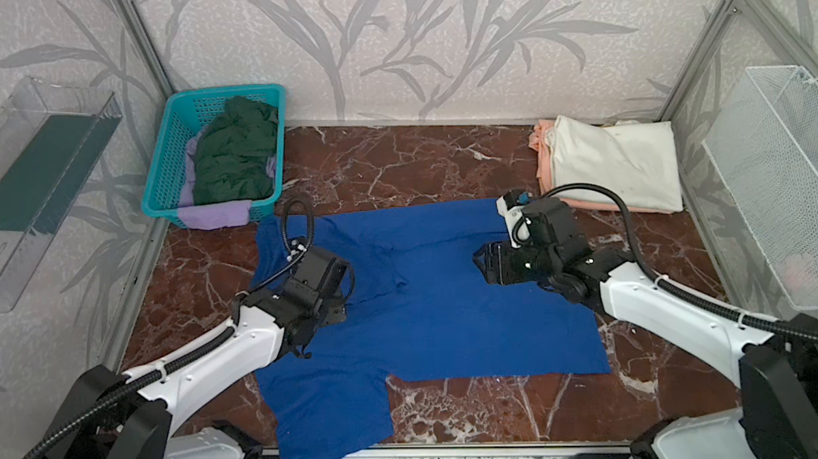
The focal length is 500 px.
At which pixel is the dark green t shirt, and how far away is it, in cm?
(234, 152), 108.7 cm
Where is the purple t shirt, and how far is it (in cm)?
(208, 216), 94.5 cm
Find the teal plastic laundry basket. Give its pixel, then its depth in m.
(184, 112), 1.177 m
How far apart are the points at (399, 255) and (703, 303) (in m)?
0.584
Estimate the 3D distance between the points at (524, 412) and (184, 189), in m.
0.802
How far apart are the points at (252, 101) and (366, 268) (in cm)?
50.7
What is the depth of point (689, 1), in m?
1.040
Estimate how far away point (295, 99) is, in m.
1.224
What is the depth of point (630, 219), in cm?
106.7
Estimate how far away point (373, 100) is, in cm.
123.5
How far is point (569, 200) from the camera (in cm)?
105.8
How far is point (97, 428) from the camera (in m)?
0.474
